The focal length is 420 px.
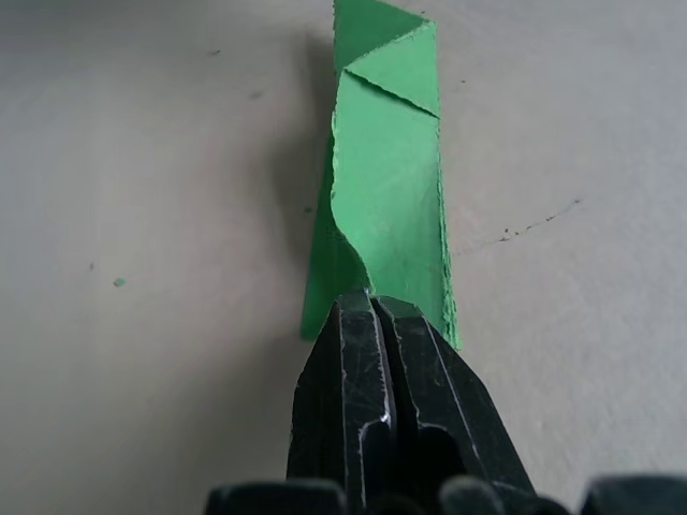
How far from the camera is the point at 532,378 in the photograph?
0.102 meters

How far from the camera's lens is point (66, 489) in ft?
0.308

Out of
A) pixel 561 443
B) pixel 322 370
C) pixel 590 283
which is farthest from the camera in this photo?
pixel 590 283

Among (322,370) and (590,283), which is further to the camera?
(590,283)

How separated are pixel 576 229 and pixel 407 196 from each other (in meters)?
0.051

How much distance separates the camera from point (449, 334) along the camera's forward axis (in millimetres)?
110

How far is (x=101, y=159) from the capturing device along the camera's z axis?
0.487 feet

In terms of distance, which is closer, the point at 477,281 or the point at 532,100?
the point at 477,281

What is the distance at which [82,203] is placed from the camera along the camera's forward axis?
13.8 cm

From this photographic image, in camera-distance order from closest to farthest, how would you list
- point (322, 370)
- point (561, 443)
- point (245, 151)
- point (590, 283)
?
point (322, 370) → point (561, 443) → point (590, 283) → point (245, 151)

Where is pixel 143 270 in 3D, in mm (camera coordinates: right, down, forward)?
(-61, 5, 126)

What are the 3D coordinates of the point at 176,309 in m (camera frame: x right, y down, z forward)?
(-0.048, 0.016, 0.119)

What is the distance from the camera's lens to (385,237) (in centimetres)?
11.8

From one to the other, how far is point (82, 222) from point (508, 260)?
13.3 cm

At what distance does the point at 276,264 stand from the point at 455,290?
0.172 ft

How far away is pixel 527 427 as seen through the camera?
3.77 inches

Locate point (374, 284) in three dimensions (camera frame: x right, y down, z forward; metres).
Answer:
(0.008, 0.008, 0.112)

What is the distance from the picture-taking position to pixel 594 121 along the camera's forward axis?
0.145 m

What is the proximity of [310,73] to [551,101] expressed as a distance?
0.303 feet

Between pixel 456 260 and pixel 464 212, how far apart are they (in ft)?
0.057

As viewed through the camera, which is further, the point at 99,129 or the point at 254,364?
the point at 99,129

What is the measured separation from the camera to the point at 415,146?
0.435 ft

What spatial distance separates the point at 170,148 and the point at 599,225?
0.145 m
